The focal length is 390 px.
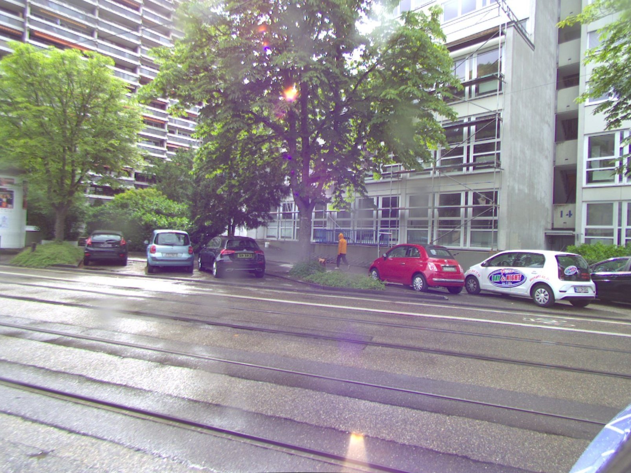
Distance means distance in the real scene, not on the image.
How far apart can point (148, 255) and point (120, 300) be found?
6.34 m

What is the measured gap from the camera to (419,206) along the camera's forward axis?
21.5m

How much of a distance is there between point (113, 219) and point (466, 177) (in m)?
20.6

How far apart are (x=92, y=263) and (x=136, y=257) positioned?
11.4ft

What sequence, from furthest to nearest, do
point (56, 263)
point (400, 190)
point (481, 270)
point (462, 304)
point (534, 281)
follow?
point (400, 190) → point (56, 263) → point (481, 270) → point (534, 281) → point (462, 304)

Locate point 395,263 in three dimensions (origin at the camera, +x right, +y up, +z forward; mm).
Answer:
(2612, -845, 12979)

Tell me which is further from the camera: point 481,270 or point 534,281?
point 481,270

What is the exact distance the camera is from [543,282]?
35.2 ft

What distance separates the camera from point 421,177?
21948 mm

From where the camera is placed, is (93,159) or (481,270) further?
(93,159)

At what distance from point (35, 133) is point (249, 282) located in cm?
1591

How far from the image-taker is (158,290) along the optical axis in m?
9.50

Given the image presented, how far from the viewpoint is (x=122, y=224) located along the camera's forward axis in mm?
23061

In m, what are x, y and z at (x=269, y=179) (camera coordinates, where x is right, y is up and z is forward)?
(-2.14, 2.56, 18.24)

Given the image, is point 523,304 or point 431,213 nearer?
point 523,304

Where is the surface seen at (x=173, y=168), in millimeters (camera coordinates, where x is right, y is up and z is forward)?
(-17045, 7840, 46280)

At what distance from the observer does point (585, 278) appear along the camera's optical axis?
1027 cm

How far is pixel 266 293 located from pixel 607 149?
25.4 m

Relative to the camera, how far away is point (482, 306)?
33.1 ft

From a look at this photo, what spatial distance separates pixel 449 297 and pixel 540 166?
15.2m

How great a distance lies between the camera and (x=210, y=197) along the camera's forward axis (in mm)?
19185

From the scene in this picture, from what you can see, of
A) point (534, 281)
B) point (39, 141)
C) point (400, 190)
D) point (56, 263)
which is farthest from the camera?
point (400, 190)

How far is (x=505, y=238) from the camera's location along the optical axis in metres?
18.8
